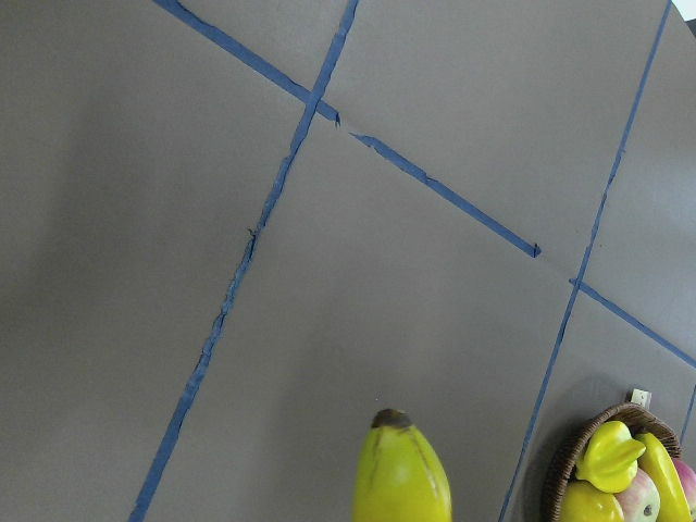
Question: How far do you reckon pixel x=240, y=76 is from pixel x=223, y=452, in inches?
Answer: about 10.5 in

Question: Where along the depth axis is pixel x=288, y=211, counting from the camera, in inches?
Answer: about 14.9 in

Question: what is distance of pixel x=223, y=452 to the camera
Answer in inches.
Answer: about 14.5 in

Question: Which is closer: pixel x=510, y=500, pixel x=170, y=107?
Answer: pixel x=170, y=107

Question: Kindly provide the distance between pixel x=135, y=177 and pixel x=170, y=107. Answer in inches.
Answer: about 2.0 in

